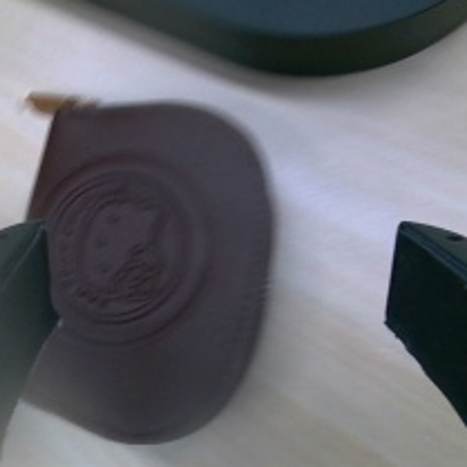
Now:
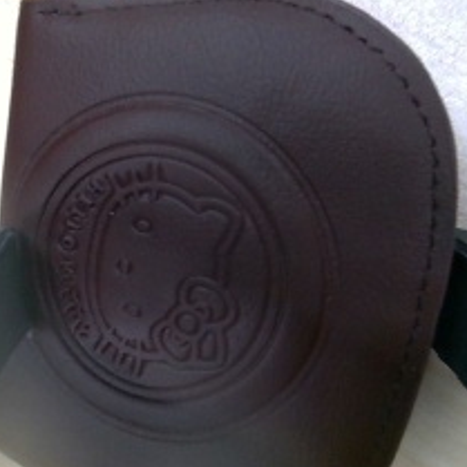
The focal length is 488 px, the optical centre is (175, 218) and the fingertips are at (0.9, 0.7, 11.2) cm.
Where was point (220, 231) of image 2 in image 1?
[154, 220]
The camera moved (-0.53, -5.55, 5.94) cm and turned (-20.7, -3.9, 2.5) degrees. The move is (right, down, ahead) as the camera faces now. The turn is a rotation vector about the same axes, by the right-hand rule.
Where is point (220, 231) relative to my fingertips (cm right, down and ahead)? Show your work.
Match in image 1: (154, 220)
Lens distortion: small
With the camera's turn undone = (154, 220) rotated by (20.7, 3.9, -2.5) degrees = (183, 36)
Shift in y = 36 - 231 = -195 px
Pixels from centre = 36 - 218 = -182 px
Depth = (focal length × move down - pixels from centre × move ahead) / shift = (488 × (-5.55) - (-182) × 5.94) / (-195) = (-2708.4 - (-1081.08)) / (-195) = -1627.32 / (-195) = 8.3 cm
Right of the camera = (x - centre x) × depth / focal length = (220 - 175) × 8.3 / 488 = 0.8 cm
Down from the camera = (y - centre y) × depth / focal length = (231 - 218) × 8.3 / 488 = 0.2 cm
From the fingertips = (right, down, depth) - fingertips = (0.8, 0.2, 8.3) - (0.9, 0.7, 11.2) = (-0.1, -0.5, -2.9) cm
Between the fingers? maybe
